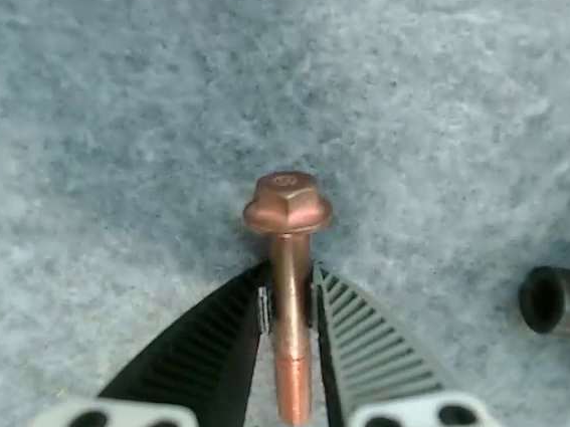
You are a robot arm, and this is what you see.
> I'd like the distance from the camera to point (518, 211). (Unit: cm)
Looks like 11.9 centimetres.
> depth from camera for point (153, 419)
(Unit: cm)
7.4 centimetres from the camera.
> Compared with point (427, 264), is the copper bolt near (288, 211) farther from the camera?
no
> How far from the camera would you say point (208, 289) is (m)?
0.126 metres from the camera.
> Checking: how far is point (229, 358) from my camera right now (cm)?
Point (229, 358) sits about 9.6 centimetres away.
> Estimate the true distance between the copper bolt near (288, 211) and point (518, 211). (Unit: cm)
roughly 6.3 centimetres
